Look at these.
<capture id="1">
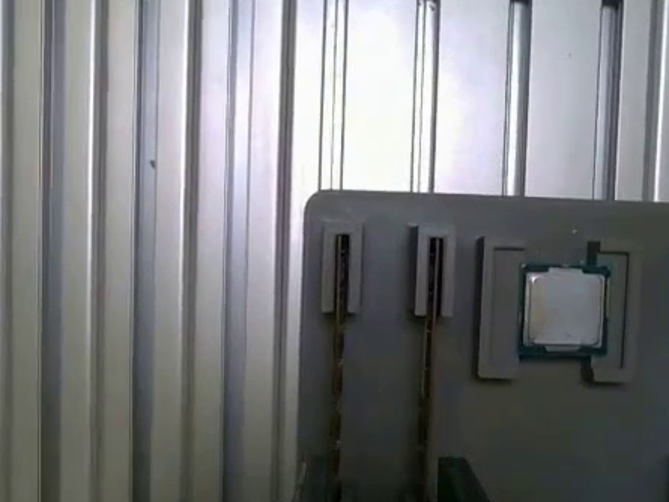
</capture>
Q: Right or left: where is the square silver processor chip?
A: Right.
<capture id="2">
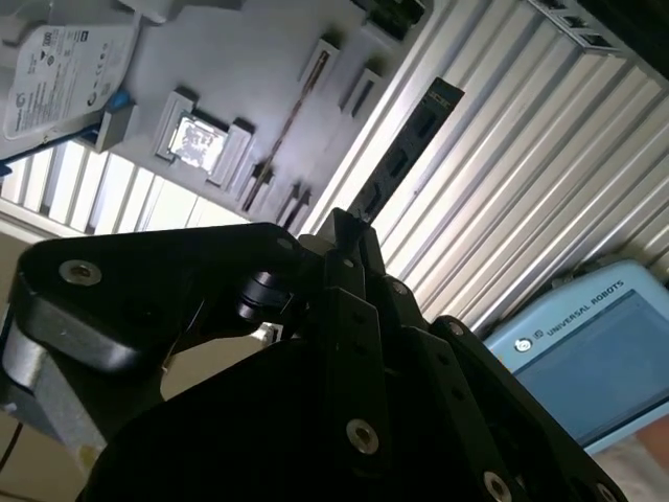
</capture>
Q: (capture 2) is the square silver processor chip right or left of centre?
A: Left.
